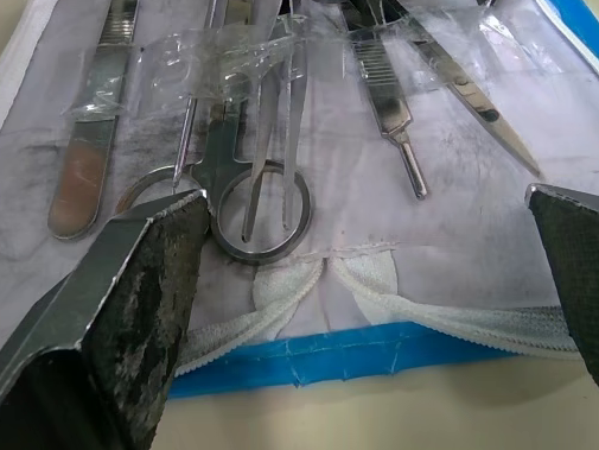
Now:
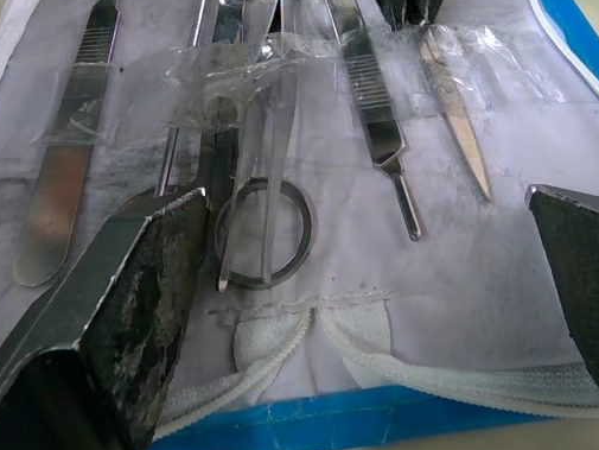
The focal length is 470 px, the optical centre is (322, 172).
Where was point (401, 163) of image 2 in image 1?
[406, 132]
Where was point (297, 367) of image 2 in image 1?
[312, 306]
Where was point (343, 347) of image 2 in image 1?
[354, 289]
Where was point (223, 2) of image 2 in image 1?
out of view
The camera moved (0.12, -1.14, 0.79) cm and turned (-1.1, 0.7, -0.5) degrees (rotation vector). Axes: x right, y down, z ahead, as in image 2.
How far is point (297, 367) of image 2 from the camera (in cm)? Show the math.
Same point in image 1: (312, 306)
Lens distortion: small
Corrected for the turn = (312, 306) rotated by (1.1, -0.7, 0.5) degrees = (305, 296)
Parallax in y = 296 - 367 = -71 px
Pixels from centre = 296 - 172 = 124 px
Depth = (focal length × move down - pixels from centre × move ahead) / parallax = (470 × (-1.14) - 124 × 0.79) / (-71) = (-535.8 - 97.96) / (-71) = -633.76 / (-71) = 8.9 cm
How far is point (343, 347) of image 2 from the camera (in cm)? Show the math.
Same point in image 1: (354, 289)
Lens distortion: small
Corrected for the turn = (354, 289) rotated by (1.1, -0.7, 0.5) degrees = (347, 280)
Parallax in y = 280 - 347 = -67 px
Pixels from centre = 280 - 172 = 108 px
Depth = (focal length × move down - pixels from centre × move ahead) / parallax = (470 × (-1.14) - 108 × 0.79) / (-67) = (-535.8 - 85.32) / (-67) = -621.12 / (-67) = 9.3 cm
